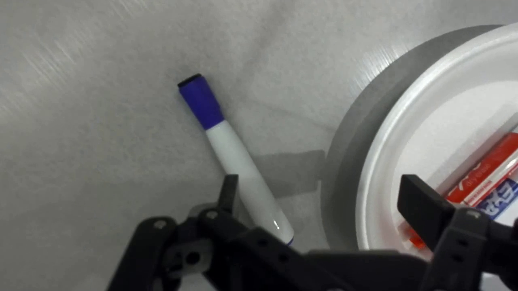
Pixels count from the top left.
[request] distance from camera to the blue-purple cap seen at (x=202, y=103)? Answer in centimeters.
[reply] 17.7 cm
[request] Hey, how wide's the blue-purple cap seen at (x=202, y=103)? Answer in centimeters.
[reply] 1.6 cm
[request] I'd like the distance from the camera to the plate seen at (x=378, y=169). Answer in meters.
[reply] 0.189 m
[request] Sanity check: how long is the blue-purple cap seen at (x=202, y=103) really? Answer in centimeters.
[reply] 3.2 cm
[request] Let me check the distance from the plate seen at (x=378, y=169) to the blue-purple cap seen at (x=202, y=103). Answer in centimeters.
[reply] 11.8 cm
